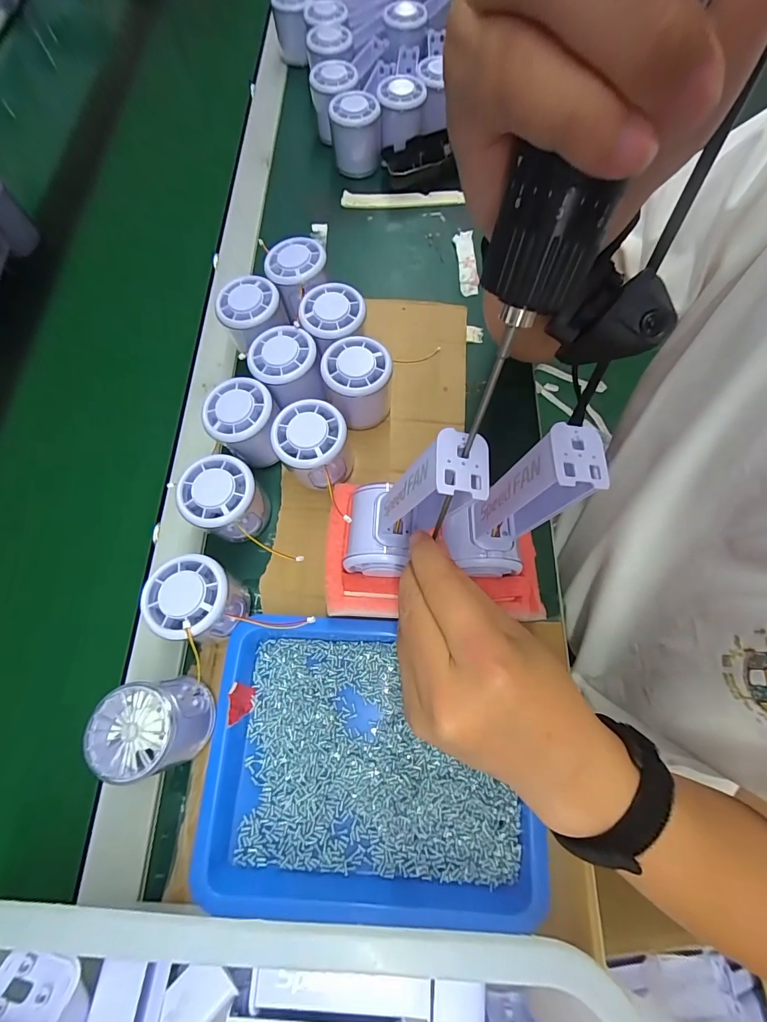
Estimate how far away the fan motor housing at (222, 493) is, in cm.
32.2
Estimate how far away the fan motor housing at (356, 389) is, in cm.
35.1
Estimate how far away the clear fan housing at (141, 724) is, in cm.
26.9
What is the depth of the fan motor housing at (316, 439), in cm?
33.1
